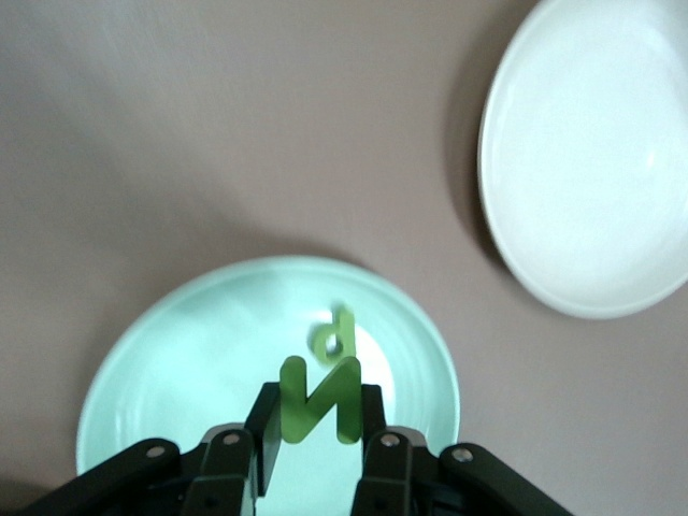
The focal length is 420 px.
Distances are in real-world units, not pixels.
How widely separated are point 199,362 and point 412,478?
0.523ft

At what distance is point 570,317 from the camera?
0.968 ft

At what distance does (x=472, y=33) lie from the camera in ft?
0.79

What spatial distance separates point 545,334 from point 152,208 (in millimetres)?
264

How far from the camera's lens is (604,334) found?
1.003 feet

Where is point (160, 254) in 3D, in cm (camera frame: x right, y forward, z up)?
(-9.8, 21.7, 0.4)

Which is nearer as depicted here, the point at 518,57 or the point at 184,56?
the point at 184,56

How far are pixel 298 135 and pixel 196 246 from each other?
0.08 meters

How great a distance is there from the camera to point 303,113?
0.736ft

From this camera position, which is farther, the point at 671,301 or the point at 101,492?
the point at 671,301

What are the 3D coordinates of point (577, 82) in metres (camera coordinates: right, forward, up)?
(0.144, 0.258, 0.113)

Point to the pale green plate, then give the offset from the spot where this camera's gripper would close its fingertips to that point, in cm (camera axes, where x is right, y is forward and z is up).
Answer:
(172, 366), offset (-8.4, 6.0, 0.6)

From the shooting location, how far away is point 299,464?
0.26 metres

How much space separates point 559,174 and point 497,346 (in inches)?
4.74

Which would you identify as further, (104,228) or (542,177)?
(542,177)

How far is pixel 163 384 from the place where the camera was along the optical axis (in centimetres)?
22.4

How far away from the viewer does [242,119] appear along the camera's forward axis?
8.54 inches

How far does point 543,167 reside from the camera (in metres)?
0.26
